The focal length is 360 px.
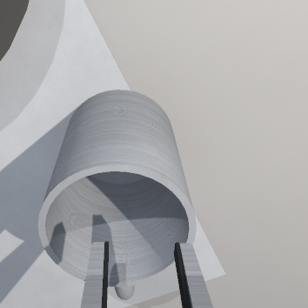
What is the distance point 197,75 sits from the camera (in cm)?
20.6

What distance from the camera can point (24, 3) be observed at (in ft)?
0.511

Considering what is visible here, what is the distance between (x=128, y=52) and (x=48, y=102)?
55mm

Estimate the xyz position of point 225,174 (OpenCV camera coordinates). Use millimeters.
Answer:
(46, 13, 241)

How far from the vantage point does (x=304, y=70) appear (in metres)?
0.209

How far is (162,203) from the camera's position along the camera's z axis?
20.0cm

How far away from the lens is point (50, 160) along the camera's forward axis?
0.740ft

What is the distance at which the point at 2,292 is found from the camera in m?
0.283

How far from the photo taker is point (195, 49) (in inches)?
7.80

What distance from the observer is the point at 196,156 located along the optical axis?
0.763ft

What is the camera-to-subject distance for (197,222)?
258mm

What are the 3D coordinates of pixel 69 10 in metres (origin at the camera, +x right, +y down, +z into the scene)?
(-0.044, -0.075, 0.181)

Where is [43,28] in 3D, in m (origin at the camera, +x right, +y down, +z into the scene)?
(-0.059, -0.067, 0.185)
